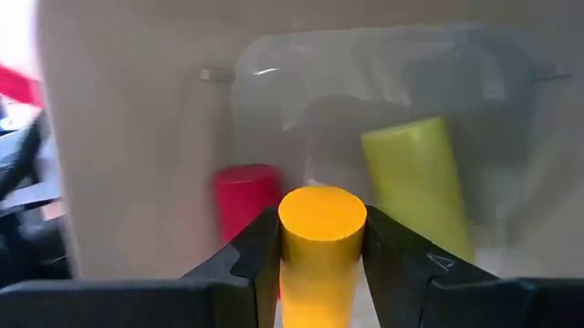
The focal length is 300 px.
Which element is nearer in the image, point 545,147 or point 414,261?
point 414,261

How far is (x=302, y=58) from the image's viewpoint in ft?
0.43

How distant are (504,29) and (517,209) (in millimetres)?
66

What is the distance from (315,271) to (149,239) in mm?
87

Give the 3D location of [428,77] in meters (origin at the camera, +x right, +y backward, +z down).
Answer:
(0.051, -0.113, -0.034)

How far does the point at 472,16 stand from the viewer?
0.10 m

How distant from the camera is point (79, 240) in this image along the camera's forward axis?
11.9 centimetres

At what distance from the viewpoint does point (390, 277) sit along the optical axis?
7.7 cm

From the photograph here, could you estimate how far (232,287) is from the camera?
49 mm

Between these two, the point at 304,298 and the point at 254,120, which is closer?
the point at 304,298

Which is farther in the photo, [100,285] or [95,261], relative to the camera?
[95,261]

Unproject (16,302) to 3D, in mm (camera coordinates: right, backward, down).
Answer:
(-34, -35, 16)

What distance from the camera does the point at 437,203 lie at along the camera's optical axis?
0.11 metres

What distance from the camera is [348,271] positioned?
0.09m

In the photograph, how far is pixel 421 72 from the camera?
0.371ft

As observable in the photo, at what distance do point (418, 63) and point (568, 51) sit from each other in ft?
0.15

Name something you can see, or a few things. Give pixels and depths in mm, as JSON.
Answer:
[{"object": "yellow-green cylinder", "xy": [419, 178], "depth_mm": 108}, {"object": "yellow cylinder block", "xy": [321, 239], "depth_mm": 83}, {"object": "red cylinder", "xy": [244, 203], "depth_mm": 127}]
